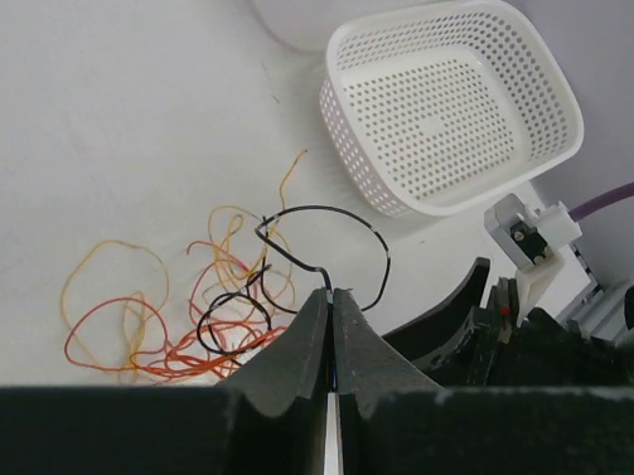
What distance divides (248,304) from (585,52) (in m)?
0.547

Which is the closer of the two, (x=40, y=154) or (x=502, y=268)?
(x=40, y=154)

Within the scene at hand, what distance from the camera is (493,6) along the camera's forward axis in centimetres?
65.6

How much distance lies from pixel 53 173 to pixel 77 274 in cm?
10.0

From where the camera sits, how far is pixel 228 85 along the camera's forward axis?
0.558 metres

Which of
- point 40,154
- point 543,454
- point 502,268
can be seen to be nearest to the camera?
point 543,454

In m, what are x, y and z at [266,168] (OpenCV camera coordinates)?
(-0.060, -0.076, 0.543)

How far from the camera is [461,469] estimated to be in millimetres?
28

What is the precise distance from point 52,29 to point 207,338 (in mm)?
350

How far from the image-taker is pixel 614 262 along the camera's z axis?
0.730 metres

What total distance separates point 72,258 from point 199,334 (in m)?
0.132

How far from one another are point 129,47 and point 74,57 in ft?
0.182

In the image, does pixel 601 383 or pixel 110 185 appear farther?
pixel 110 185

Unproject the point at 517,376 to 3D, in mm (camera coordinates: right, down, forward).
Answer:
(115, 81, 280)

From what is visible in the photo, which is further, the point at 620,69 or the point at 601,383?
the point at 620,69

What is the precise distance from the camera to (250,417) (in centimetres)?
3.8

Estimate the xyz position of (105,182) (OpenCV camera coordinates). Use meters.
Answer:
(-0.207, -0.053, 0.472)

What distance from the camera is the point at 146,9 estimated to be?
0.548 meters

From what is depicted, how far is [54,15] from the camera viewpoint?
505 mm

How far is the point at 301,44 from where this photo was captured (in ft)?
1.959

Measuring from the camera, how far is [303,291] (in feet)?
1.688

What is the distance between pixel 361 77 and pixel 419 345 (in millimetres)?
377

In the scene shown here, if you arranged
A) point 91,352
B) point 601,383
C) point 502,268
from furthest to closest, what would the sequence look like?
point 502,268 → point 91,352 → point 601,383
